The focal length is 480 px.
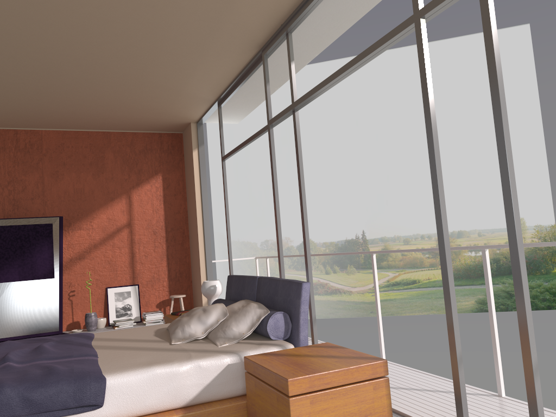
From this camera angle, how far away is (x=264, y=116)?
2491cm

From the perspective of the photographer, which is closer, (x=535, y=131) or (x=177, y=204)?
(x=177, y=204)

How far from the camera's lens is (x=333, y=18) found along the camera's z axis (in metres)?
4.26

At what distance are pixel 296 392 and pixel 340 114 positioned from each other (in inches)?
883

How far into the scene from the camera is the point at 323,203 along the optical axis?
23.8 meters

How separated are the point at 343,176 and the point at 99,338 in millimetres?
20379

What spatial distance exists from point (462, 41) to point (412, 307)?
12.6 metres

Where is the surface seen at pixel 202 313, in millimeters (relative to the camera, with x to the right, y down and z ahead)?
(-565, 786, 3619)

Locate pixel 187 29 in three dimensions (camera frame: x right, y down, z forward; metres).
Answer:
(-0.80, -1.58, 4.24)

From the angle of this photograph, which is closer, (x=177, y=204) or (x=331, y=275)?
(x=177, y=204)

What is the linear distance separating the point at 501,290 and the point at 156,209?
18521 mm

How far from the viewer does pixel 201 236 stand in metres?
7.05

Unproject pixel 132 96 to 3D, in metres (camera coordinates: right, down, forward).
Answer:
(-1.76, -1.36, 5.85)

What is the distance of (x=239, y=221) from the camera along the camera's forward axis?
24.9m

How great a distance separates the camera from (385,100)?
76.1 ft

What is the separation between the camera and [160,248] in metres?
7.37

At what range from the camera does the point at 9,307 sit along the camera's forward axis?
6098 millimetres

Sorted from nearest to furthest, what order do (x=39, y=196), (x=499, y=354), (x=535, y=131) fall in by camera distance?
(x=499, y=354), (x=39, y=196), (x=535, y=131)

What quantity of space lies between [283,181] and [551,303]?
43.5 ft

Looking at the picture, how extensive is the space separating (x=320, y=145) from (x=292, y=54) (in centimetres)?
1987

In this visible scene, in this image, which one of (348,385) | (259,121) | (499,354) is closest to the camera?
(348,385)

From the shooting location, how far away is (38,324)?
6.19m
